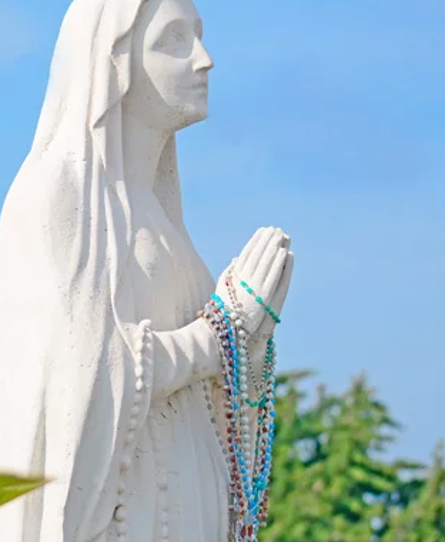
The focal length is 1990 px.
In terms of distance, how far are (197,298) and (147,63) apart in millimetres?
806

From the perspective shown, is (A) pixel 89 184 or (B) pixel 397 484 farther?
(B) pixel 397 484

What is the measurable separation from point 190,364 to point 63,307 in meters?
0.49

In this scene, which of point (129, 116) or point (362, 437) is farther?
point (362, 437)

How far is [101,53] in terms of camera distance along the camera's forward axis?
6501 millimetres

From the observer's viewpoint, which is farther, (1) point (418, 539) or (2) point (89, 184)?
(1) point (418, 539)

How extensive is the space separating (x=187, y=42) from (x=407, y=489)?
34.4ft

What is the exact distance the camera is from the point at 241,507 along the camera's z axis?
6590mm

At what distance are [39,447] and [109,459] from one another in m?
0.22

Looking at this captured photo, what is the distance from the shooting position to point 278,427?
1692 cm

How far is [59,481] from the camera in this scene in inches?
237

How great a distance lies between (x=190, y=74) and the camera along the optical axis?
6636 mm

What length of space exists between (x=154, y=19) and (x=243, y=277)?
91 centimetres

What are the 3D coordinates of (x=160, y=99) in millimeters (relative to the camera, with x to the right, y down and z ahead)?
(-206, -571, 6608)

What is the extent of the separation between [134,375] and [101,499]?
40 centimetres

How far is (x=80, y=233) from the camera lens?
6257mm

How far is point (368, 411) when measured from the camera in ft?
55.1

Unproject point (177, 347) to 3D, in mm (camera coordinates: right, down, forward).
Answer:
(-144, 244, 6380)

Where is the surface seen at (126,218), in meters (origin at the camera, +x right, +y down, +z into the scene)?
(-0.31, -0.17, 6.43)

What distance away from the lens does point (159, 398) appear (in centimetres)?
635

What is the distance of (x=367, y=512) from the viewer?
16431mm
